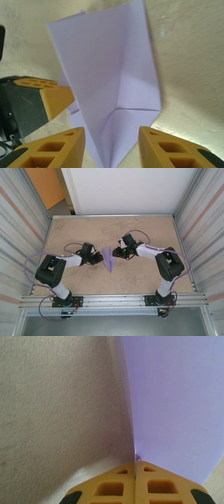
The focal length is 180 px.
Aligning the TCP with the paper plane @ (193, 388) requires a shift to the right.
The paper plane @ (193, 388) lies ahead of the gripper tips, along the gripper axis, by 7.3cm.
To point straight at the paper plane @ (193, 388), the robot's hand shifts in its camera picture up.
